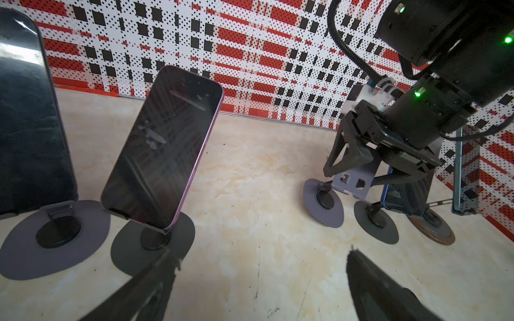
Which half of the photo would a careless crop have to discard to lose the part of the grey round-based stand located at (131, 258), right or left? -> left
Suppose the right side of the image were blacked out. Would the part of the grey round-based stand located at (131, 258) be hidden? -> no
To come at the purple-edged phone from its side facing away from the gripper, should you approach it from its right or left, in the camera's view? -> left
